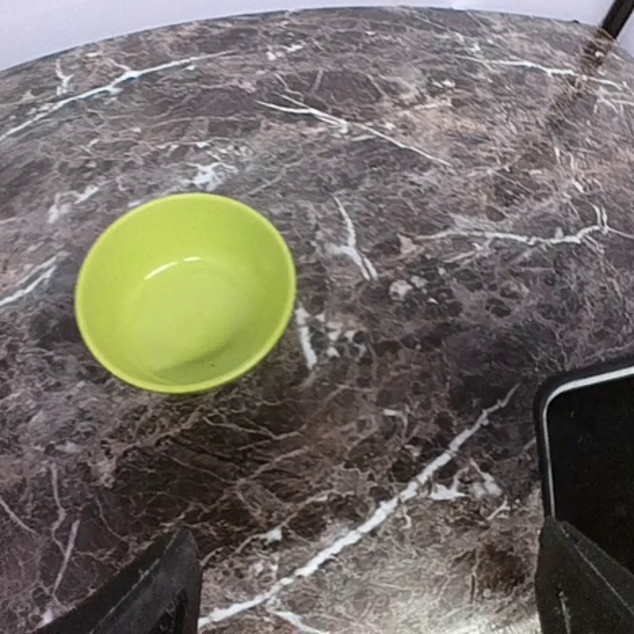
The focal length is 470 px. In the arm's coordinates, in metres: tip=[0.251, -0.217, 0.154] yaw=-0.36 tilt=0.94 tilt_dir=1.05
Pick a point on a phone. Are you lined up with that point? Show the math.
Phone: pixel (621, 424)
Spot straight below the gripper: (307, 549)
Error right in the picture ≈ 0.108 m
Error up in the picture ≈ 0.039 m
Picture right, in the arm's axes = (cos(yaw), sin(yaw)) = (cos(-0.36), sin(-0.36)) = (0.936, -0.352)
Picture up, in the arm's axes = (-sin(yaw), cos(yaw)) = (0.352, 0.936)
Move = error right * picture right + error up * picture up = 0.108 * (0.936, -0.352) + 0.039 * (0.352, 0.936) = (0.115, -0.002) m
Target = tip + move = (0.251, -0.217) + (0.115, -0.002) = (0.366, -0.219) m
Distance to move = sqrt(0.115^2 + (-0.002)^2) = 0.115 m
Lined up (within 0.02 m)? 0.115 >= 0.02, so no
